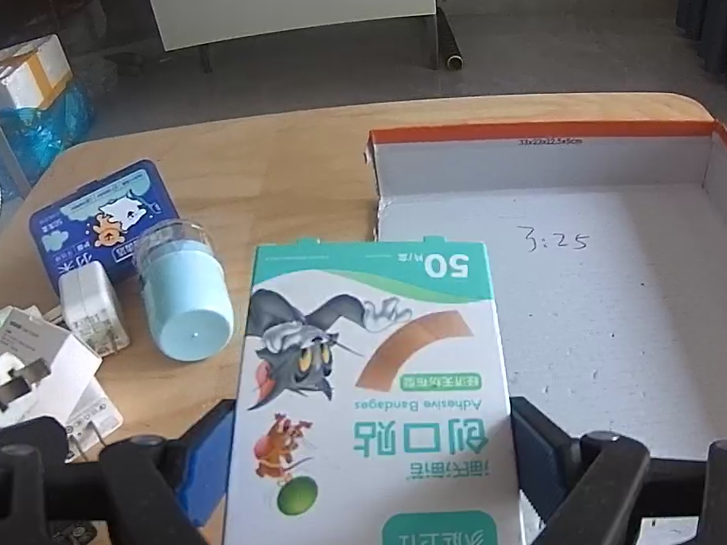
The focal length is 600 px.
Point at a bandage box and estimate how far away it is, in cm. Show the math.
Position in the image: (370, 394)
Edge pixels: (236, 404), (509, 413)
Span in pixels = √((509 - 236)² + (413 - 404)²) = 273 px
Real span ≈ 5.8 cm
Depth = focal length × real span / span in pixels = 600 × 5.8 / 273 = 12.7 cm
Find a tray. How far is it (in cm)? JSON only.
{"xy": [644, 307], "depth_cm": 27.7}
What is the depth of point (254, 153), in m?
0.430
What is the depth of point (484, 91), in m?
1.214
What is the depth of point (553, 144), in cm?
33.4
